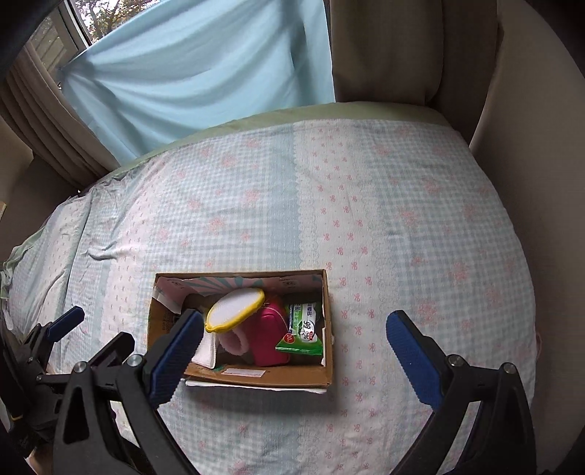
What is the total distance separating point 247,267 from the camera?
45.6 centimetres

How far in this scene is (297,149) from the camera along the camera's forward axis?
56.3cm

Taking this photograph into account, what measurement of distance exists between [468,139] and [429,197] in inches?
21.32

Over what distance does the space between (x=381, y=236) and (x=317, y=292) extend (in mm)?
171

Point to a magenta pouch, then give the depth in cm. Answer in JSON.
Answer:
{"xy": [270, 337], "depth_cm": 32.5}

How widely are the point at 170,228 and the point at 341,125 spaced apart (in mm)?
561

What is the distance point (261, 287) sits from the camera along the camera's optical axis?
1.229 ft

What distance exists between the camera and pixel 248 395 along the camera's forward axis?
34.7cm

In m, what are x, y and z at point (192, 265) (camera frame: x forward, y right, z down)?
(0.484, -0.233, 0.034)

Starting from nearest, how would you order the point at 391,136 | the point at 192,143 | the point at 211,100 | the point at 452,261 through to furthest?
the point at 452,261
the point at 391,136
the point at 192,143
the point at 211,100

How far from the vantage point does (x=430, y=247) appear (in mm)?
393

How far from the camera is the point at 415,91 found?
540 millimetres

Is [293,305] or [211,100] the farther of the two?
[211,100]

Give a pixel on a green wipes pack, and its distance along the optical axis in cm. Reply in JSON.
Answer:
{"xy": [303, 329], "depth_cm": 32.6}

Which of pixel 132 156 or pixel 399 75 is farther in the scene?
pixel 132 156

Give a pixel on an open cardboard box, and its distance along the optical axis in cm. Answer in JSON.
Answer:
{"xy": [263, 378], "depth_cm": 28.8}

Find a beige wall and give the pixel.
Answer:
(529, 145)

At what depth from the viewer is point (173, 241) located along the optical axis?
52.3 cm

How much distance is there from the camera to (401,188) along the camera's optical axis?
18.12 inches

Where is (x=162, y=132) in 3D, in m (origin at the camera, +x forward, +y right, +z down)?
(0.912, -0.689, -0.622)

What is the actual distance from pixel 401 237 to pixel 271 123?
53.0 cm
